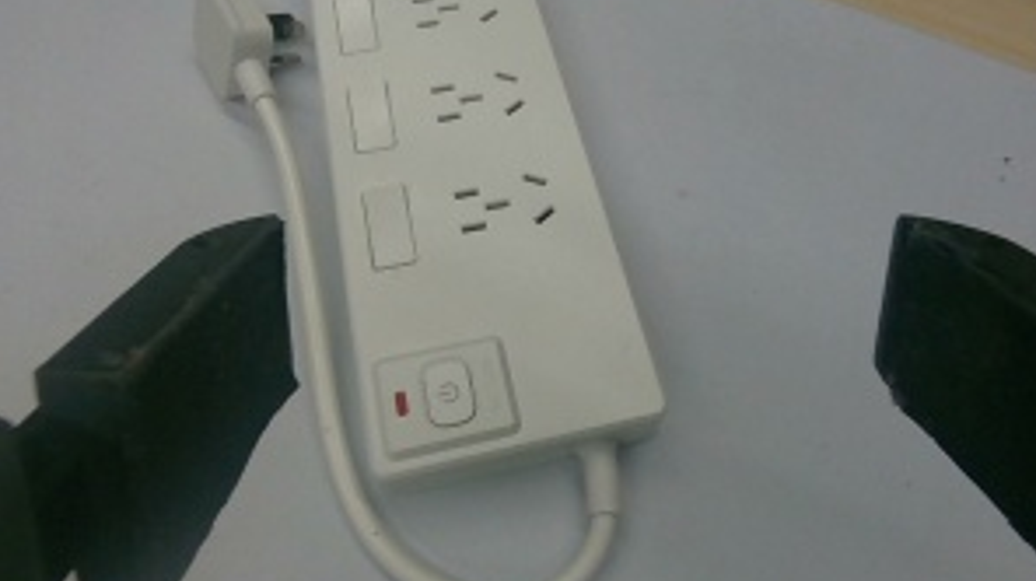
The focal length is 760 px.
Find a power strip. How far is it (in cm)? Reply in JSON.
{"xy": [502, 362], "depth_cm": 22.0}
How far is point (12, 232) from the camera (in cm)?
26.6
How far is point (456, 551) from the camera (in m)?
0.218
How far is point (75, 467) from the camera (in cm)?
6.4
